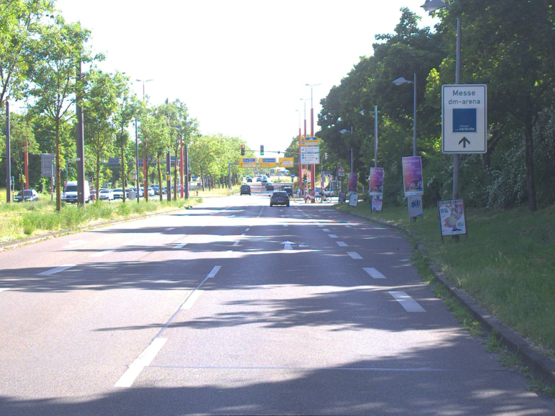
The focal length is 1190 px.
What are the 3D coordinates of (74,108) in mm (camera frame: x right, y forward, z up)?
(-7791, 45567, 3803)

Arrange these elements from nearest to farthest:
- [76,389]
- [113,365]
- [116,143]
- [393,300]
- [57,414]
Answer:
[57,414] < [76,389] < [113,365] < [393,300] < [116,143]

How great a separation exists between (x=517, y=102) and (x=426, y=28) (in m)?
14.0

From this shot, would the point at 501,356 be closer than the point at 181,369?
No

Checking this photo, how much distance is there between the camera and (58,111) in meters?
46.1

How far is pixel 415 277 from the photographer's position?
826 inches

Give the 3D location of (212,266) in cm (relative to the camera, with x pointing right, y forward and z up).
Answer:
(-127, 2338, -114)

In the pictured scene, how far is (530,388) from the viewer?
9.34 m

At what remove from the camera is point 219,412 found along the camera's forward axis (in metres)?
8.20

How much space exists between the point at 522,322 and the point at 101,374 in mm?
4676

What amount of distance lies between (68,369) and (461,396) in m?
3.30

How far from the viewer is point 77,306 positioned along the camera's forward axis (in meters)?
15.2

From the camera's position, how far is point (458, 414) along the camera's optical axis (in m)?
8.29

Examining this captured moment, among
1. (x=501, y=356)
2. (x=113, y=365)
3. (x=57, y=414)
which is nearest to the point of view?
(x=57, y=414)

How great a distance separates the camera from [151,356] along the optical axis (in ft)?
35.2

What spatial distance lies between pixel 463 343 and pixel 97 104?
3526 cm

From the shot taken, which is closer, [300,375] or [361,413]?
[361,413]

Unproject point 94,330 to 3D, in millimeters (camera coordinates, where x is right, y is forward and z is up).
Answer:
(-1959, 12720, -1308)

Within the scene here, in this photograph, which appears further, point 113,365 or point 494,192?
point 494,192

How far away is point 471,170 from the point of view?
61053 mm

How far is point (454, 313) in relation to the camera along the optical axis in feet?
48.8

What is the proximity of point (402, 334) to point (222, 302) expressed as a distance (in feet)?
12.7

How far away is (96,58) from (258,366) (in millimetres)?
34782
